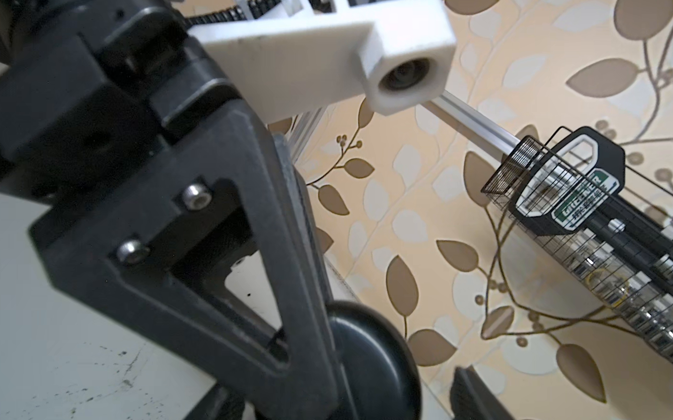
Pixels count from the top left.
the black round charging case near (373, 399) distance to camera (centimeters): 8.7
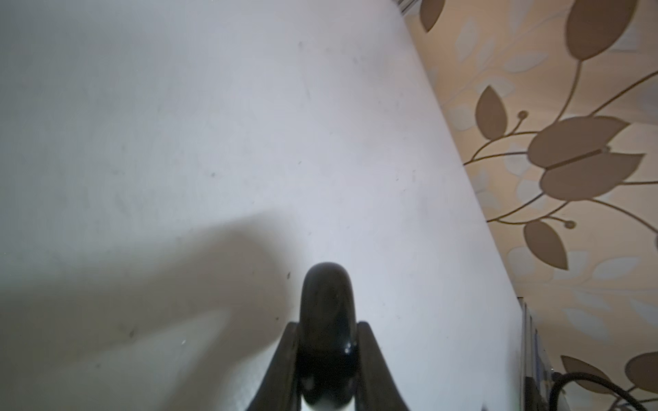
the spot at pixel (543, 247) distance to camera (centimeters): 50.1
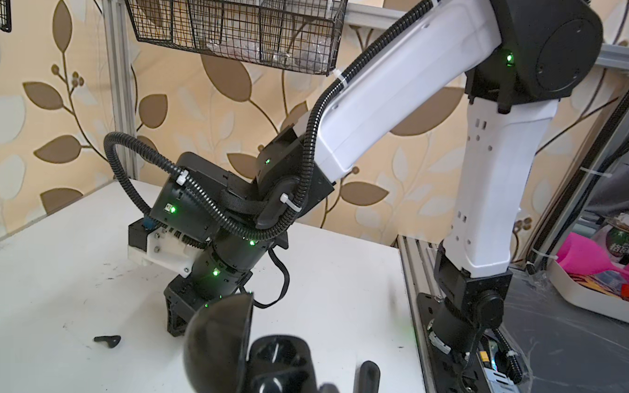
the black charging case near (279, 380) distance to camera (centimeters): 7.7
